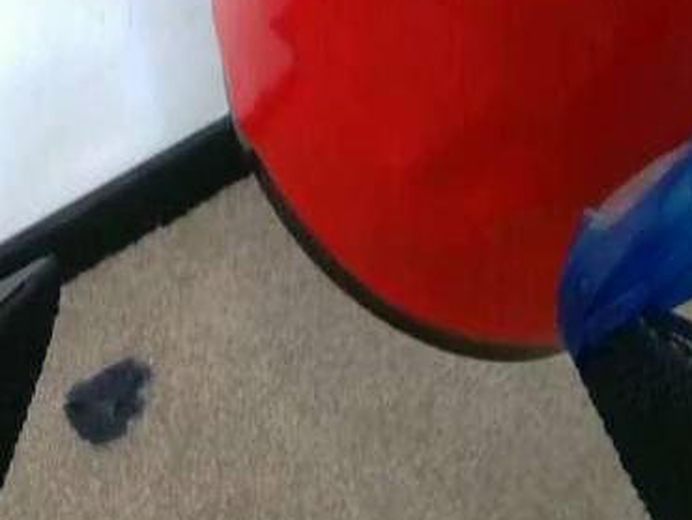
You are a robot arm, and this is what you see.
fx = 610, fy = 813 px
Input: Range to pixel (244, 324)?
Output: I'd estimate 44.3 centimetres.
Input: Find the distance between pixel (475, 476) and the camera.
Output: Depth: 37.9 centimetres.
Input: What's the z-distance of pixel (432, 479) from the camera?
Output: Around 37.8 centimetres.
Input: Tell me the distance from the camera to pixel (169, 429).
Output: The depth is 40.1 centimetres.
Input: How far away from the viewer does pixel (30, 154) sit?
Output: Roughly 40.1 centimetres from the viewpoint.
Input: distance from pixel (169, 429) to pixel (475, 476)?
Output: About 19.9 centimetres apart.
